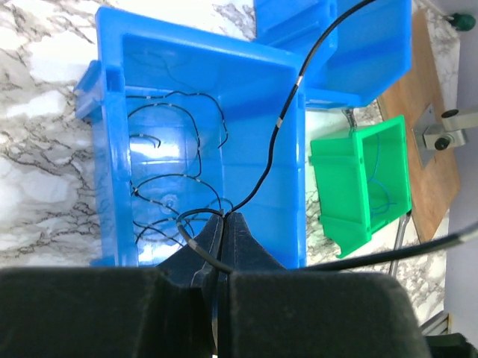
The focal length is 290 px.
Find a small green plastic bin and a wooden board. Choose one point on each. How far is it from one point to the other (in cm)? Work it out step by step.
Small green plastic bin: at (361, 164), depth ≈ 34.7 cm
Wooden board: at (435, 182), depth ≈ 64.5 cm
Difference across the image ≈ 29.2 cm
Depth difference = 64.5 − 34.7 = 29.8 cm
Distance = √(difference across the image² + depth difference²) = √(29.2² + 29.8²) = 41.7 cm
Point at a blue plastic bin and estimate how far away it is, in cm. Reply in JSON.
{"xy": [151, 57], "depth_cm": 18.9}
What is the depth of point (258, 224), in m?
0.279
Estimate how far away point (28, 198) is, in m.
0.222
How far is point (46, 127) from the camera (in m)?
0.227
